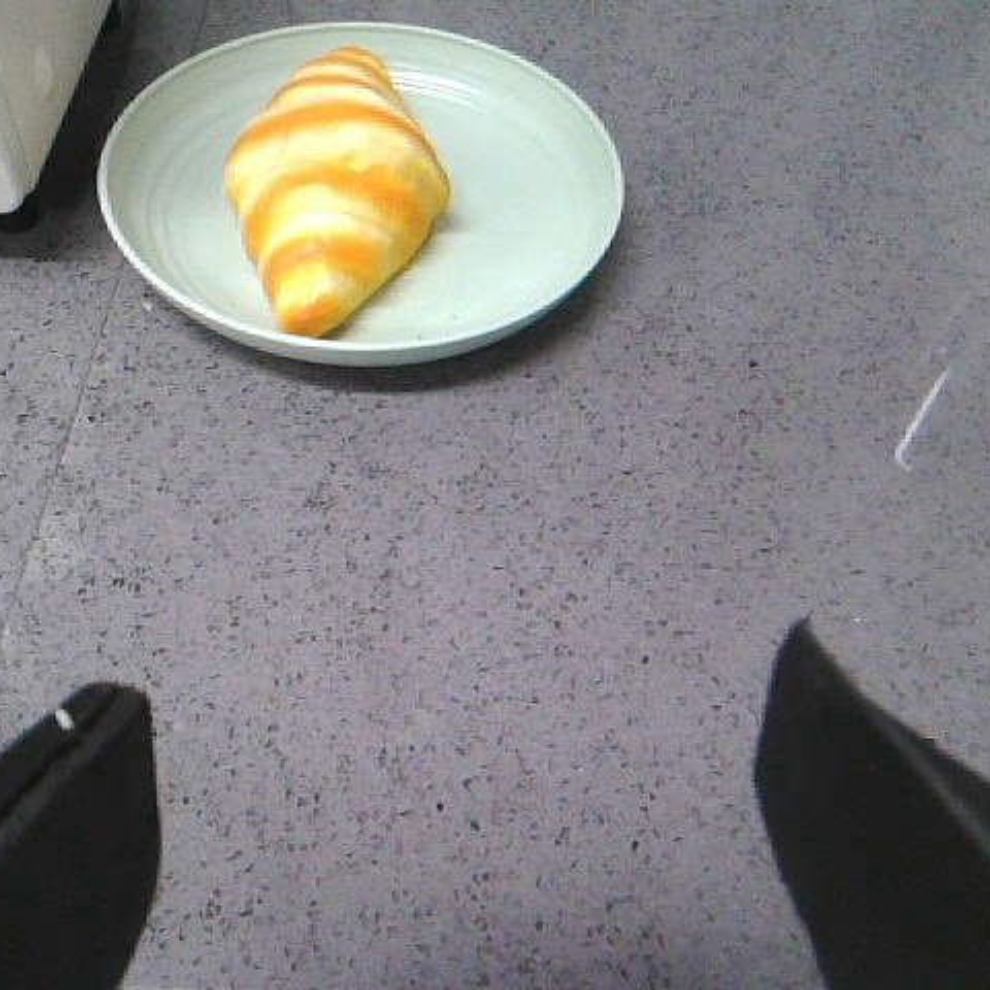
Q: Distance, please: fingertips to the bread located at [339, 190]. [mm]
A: Close to 274 mm.
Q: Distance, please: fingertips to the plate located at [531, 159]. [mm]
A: Close to 348 mm.
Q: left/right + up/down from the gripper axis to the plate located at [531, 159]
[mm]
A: It's 36 mm to the right and 44 mm up in the gripper's frame.
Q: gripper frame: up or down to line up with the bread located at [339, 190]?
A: In the tool frame, the vertical direction toward the bread located at [339, 190] is up.
